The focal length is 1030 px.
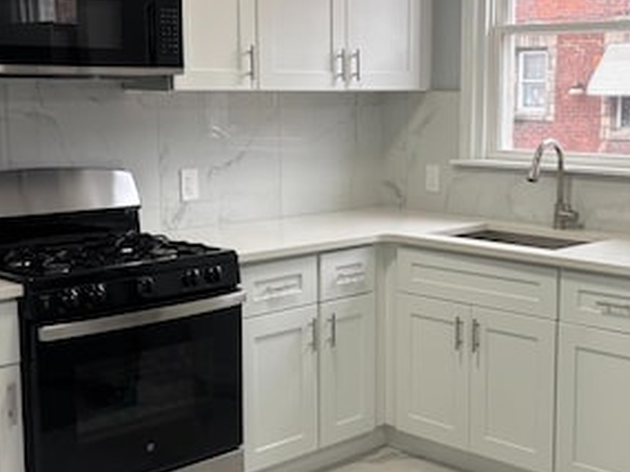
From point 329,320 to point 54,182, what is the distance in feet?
3.51

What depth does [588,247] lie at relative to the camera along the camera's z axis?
11.6ft

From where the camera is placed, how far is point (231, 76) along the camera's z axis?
375 cm

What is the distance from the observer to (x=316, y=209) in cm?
447

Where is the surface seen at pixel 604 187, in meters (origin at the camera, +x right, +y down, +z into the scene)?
(1.11, -0.19, 3.87)

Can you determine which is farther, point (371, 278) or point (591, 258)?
point (371, 278)

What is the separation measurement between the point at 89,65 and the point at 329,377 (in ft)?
4.62

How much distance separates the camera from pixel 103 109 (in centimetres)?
375

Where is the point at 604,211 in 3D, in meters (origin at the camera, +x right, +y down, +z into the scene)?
(1.12, -0.09, 3.89)

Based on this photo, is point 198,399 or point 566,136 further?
point 566,136

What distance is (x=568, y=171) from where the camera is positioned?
13.0 ft

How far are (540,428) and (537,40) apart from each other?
1619 millimetres

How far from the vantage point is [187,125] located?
4.00m

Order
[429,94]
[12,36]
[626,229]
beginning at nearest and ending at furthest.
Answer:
[12,36]
[626,229]
[429,94]

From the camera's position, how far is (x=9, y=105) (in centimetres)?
353

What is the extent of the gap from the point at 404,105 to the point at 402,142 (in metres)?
0.17

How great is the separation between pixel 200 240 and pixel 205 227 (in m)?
0.23

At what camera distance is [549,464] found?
3.49 m

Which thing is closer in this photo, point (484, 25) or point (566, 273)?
point (566, 273)

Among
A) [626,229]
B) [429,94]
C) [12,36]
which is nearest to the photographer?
[12,36]

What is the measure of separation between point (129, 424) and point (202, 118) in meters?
1.33

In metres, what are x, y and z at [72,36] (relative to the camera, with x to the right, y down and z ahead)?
(-0.73, -0.61, 3.23)

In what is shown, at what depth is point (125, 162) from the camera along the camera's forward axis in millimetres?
3831
